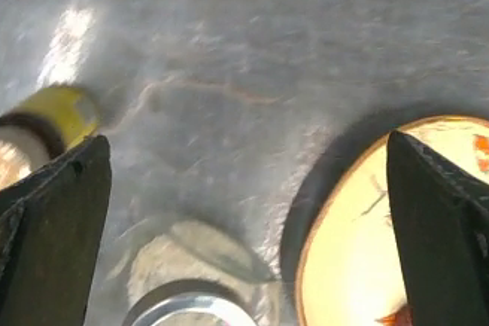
> How far ahead of the fingertips, along the approach axis, is the plate at (366, 271)? Give it in mm.
65 mm.
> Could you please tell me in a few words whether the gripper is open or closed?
It is open.
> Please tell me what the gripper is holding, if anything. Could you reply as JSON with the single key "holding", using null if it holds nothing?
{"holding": null}
> How far should the hand move laterally to line up with the plate at (366, 271)? Give it in mm.
74 mm right.
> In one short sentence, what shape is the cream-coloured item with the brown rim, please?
It appears to be round.
